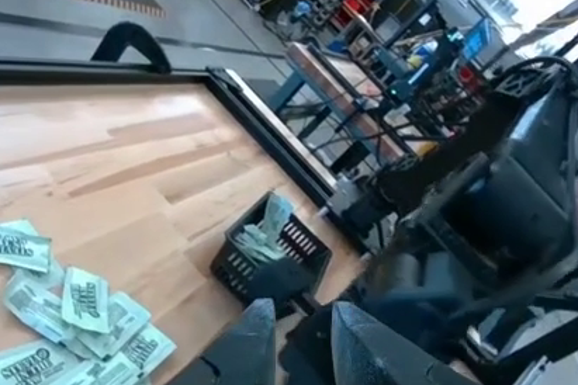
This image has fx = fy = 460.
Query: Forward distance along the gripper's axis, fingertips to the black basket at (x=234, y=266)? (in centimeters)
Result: I'd say 33.3 cm.
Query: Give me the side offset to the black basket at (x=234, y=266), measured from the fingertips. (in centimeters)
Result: 4.5 cm to the left.
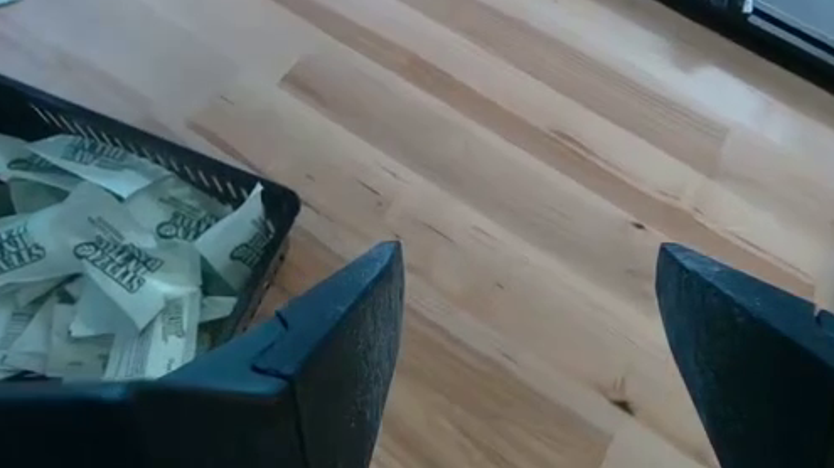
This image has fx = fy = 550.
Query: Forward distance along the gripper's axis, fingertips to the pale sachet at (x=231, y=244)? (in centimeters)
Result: I'd say 9.4 cm.
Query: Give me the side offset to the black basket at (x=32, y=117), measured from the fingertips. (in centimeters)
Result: 21.1 cm to the left.
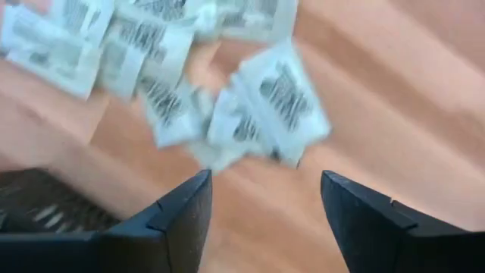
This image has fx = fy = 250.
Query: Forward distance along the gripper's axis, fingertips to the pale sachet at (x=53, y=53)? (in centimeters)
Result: I'd say 6.7 cm.
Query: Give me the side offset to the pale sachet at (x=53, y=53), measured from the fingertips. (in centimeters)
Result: 13.3 cm to the left.
